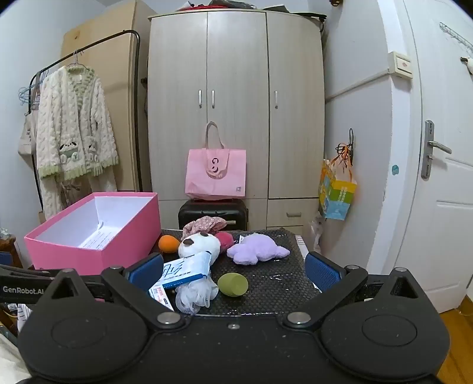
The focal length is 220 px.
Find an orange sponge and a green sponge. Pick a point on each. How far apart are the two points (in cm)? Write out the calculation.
Orange sponge: pixel (168, 242), depth ~ 46.0 cm
Green sponge: pixel (233, 284), depth ~ 33.2 cm
Offset across the image ~ 14.5 cm
Depth offset = 46.0 - 33.2 = 12.8 cm
Distance = sqrt(offset across the image**2 + depth offset**2) = sqrt(14.5**2 + 12.8**2) = 19.3 cm
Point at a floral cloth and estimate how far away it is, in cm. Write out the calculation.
Position in the image: (204, 224)
Edge pixels: (182, 230), (227, 221)
Span in the image = sqrt((227 - 182)**2 + (230 - 221)**2) = 46 px
Physical span ~ 10.3 cm
Depth = focal length * physical span / span in the image = 220 * 10.3 / 46 = 49.3 cm
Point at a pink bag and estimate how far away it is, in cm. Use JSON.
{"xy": [216, 174], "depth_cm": 114.1}
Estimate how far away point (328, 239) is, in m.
1.215
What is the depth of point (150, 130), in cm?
116.6
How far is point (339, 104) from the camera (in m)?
1.016
